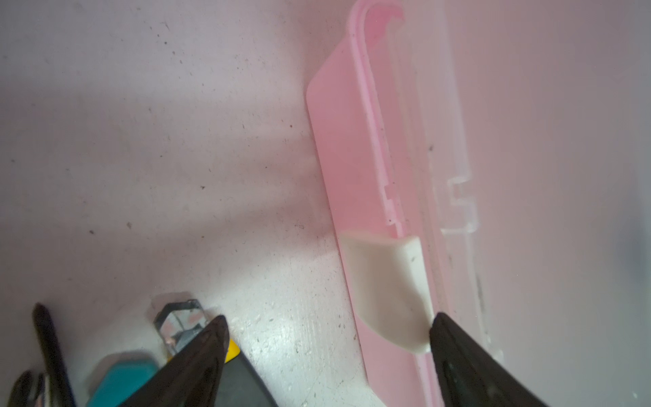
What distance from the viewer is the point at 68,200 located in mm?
97

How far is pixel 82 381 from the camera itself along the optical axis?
97 millimetres

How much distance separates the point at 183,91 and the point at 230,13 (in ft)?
0.19

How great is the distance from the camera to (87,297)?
9.9 centimetres

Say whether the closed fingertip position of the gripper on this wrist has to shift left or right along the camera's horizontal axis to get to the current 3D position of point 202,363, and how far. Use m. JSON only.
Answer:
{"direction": "left", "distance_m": 0.041}

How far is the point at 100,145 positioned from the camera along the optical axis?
0.342ft

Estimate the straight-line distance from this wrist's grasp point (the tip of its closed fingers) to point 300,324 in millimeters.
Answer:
73

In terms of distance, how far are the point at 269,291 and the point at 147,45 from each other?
0.14 m

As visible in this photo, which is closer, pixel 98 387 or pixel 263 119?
pixel 98 387

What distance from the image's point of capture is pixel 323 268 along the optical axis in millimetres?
171

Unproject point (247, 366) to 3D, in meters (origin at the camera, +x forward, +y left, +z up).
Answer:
(0.124, 0.044, -0.085)

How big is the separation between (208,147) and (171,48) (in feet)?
0.17

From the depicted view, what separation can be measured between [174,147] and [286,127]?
0.07 m

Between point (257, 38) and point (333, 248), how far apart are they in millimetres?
147

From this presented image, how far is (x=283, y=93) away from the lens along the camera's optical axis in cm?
16.0

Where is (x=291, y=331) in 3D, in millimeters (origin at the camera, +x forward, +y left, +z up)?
(154, 24, -83)

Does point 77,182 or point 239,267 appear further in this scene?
point 239,267

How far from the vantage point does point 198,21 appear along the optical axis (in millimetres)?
132

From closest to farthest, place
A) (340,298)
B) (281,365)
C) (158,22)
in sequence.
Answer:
(158,22)
(281,365)
(340,298)

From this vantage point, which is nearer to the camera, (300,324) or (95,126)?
(95,126)

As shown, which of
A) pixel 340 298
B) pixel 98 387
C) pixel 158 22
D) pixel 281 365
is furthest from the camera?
pixel 340 298

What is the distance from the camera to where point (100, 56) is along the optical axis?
0.348 ft

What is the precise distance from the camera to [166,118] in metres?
0.12

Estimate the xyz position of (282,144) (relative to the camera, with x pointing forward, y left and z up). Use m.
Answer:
(0.157, 0.031, 0.036)

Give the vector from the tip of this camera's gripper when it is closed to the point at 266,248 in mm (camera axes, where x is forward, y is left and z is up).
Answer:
(53, 39, 22)

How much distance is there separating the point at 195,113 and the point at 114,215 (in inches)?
2.42

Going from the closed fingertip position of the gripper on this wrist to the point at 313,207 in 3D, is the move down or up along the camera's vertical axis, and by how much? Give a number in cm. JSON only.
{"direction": "up", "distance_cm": 4.6}
